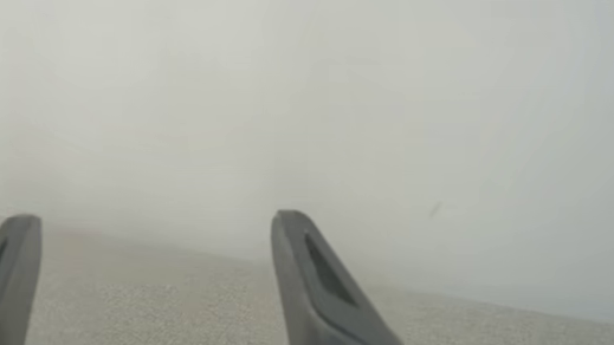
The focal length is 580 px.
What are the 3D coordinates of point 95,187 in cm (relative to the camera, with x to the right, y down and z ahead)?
(-26.0, 1.5, 67.8)

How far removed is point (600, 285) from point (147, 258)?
0.399 meters

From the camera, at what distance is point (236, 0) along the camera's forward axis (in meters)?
0.569

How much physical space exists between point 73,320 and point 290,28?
337mm

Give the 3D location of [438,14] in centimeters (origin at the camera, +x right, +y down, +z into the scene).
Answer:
(10.6, -13.3, 52.9)

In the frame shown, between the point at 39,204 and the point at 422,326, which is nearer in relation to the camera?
the point at 422,326

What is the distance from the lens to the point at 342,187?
59.5 cm

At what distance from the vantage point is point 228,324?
1.258 ft

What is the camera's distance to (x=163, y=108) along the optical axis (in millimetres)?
622

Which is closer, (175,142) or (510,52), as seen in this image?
(510,52)

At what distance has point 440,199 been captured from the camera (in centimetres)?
57.4

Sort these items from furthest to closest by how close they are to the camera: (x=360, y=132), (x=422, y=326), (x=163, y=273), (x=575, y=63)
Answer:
1. (x=360, y=132)
2. (x=575, y=63)
3. (x=163, y=273)
4. (x=422, y=326)

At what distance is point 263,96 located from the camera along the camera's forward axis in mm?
589

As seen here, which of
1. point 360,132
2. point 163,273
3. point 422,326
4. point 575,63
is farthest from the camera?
point 360,132

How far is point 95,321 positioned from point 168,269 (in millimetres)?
94

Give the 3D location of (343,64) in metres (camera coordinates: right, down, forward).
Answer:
(0.031, -0.100, 0.561)

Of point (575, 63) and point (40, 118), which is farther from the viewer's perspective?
point (40, 118)

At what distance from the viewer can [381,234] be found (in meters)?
0.600

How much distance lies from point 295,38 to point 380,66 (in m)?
0.083

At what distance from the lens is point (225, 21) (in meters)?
0.577

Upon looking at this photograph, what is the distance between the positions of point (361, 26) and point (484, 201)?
19.3cm

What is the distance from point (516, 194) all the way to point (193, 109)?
31.9 centimetres

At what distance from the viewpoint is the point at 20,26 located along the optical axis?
2.106ft
